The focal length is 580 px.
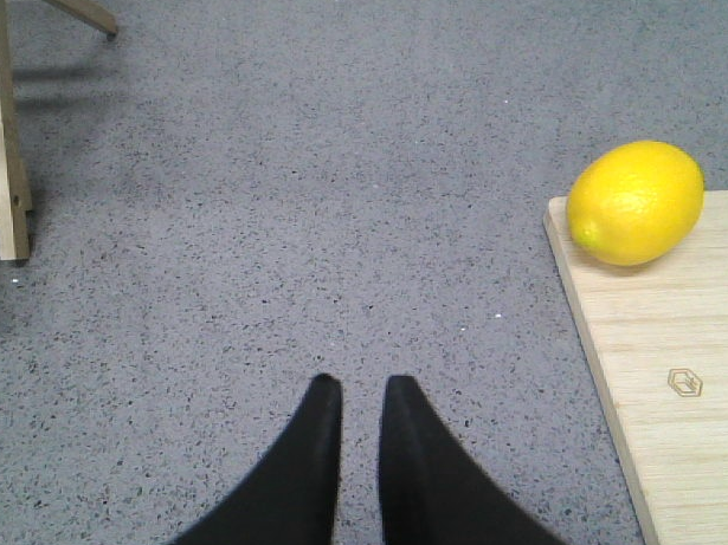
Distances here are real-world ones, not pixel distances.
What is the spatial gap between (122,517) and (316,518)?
0.260m

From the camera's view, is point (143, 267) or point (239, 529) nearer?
point (239, 529)

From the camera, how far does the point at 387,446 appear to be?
0.108 meters

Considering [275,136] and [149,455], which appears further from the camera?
[275,136]

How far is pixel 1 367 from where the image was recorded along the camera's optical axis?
1.126ft

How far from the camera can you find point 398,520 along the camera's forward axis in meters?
0.097

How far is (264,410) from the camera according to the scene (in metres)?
0.324

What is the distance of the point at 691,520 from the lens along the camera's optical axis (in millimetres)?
268

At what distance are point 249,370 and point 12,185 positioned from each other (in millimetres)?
199

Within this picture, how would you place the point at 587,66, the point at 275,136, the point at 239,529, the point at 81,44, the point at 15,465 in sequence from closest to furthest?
1. the point at 239,529
2. the point at 15,465
3. the point at 275,136
4. the point at 587,66
5. the point at 81,44

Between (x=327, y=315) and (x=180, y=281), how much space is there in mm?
99

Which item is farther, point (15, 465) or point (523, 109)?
point (523, 109)

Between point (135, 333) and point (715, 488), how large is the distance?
316 mm

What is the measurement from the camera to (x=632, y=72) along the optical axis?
50.4cm

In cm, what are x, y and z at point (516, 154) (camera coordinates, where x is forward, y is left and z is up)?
(44.5, -11.7, 9.1)

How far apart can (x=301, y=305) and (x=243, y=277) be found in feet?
0.148

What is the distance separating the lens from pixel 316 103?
487 millimetres

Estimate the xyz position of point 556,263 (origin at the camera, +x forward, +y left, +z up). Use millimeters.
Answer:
(375, -124, 6)

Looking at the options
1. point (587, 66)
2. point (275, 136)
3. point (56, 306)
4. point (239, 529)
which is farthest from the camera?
point (587, 66)

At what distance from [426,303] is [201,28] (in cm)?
37.5

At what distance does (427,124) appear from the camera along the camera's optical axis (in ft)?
1.534

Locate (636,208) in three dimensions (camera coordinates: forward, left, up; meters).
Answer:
(0.311, -0.145, 0.034)

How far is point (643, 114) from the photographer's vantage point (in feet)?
1.542
